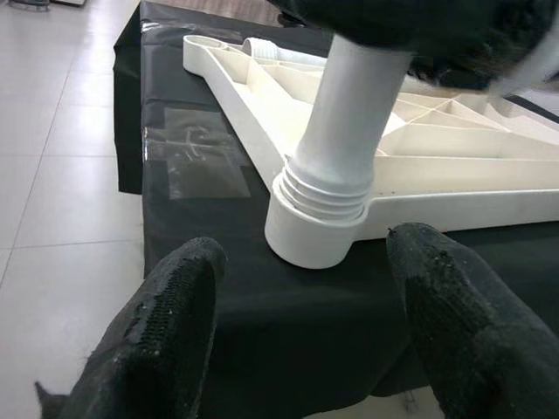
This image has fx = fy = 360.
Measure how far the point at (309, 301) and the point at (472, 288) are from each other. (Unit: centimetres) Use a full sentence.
The estimated distance from the point at (472, 288) to the point at (309, 301) is 11.9 cm.
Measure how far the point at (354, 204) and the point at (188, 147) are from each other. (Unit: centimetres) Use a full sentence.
The estimated distance from the point at (188, 147) to the point at (354, 204) is 16.0 cm.
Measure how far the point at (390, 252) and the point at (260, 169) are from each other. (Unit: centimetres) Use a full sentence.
The estimated distance from the point at (260, 169) to the point at (390, 252) is 16.8 cm.
